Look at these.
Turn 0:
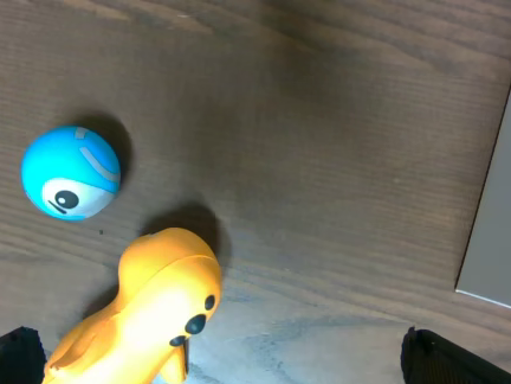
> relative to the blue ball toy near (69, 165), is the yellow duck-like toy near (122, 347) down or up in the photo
down
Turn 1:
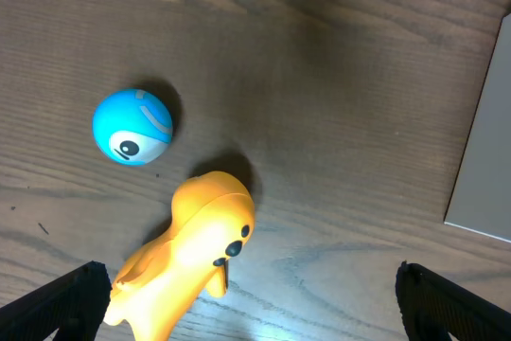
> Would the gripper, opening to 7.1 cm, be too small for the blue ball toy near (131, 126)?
no
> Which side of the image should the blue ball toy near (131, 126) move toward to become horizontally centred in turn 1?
right
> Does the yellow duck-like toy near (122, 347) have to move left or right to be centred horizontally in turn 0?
right
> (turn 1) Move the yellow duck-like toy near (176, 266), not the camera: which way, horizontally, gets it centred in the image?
right
